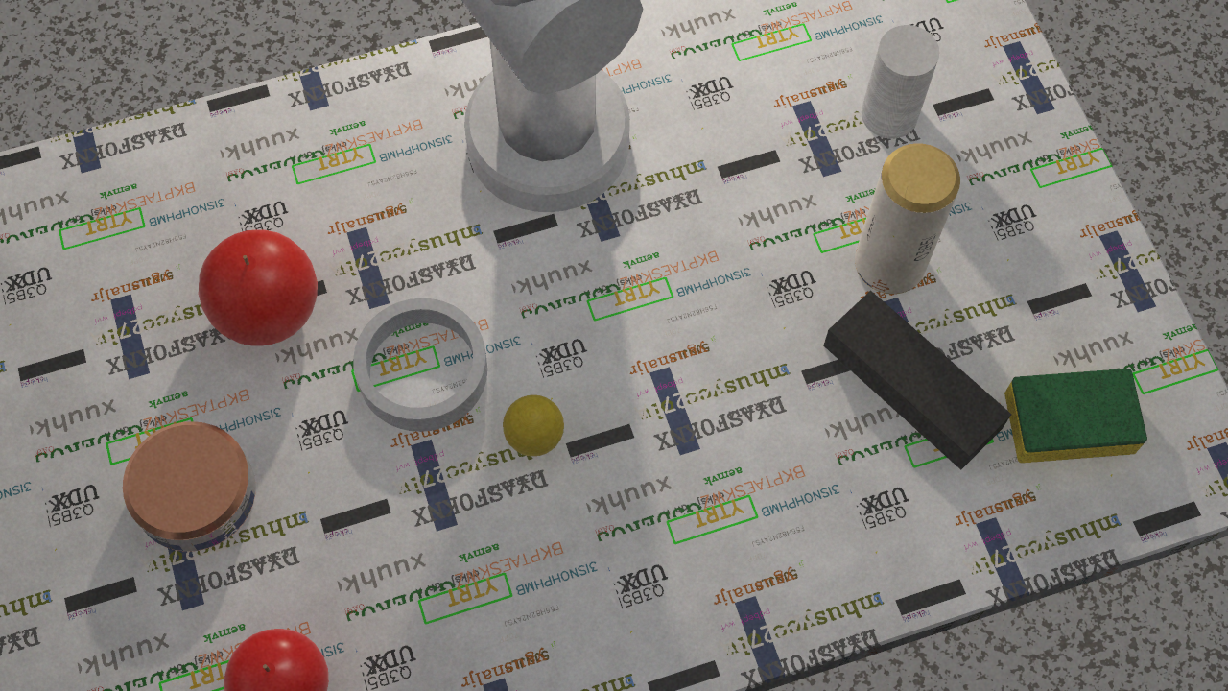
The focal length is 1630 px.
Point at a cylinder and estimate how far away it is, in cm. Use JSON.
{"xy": [899, 81], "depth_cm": 118.8}
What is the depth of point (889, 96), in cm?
121.0
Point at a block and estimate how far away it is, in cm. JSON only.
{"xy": [916, 379], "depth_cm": 114.7}
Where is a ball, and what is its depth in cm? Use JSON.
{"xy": [533, 425], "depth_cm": 111.7}
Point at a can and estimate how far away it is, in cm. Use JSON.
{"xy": [906, 217], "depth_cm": 109.7}
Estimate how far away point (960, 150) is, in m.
1.26
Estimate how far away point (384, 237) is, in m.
1.22
